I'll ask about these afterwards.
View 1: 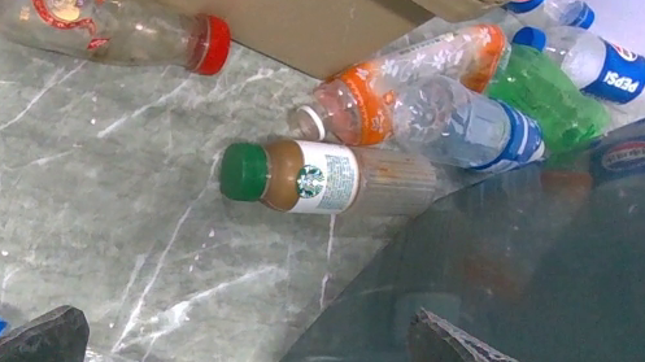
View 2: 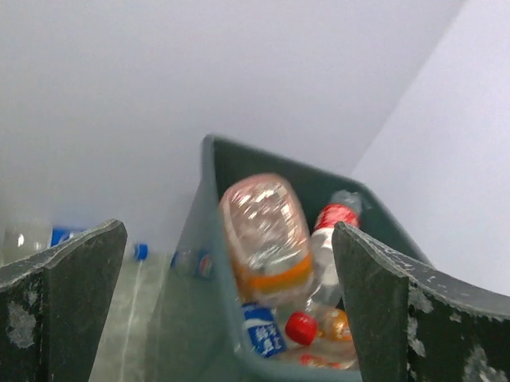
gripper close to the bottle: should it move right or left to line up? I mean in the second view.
Right
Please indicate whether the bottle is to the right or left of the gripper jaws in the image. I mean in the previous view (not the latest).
Left
